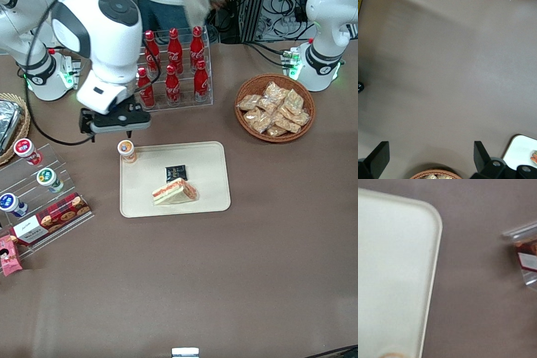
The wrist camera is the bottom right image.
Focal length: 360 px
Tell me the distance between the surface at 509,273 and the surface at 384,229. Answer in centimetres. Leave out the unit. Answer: 19.0
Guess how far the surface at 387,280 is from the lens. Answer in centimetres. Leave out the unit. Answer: 48.5
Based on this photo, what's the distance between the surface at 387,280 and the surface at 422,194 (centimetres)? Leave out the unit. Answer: 12.5
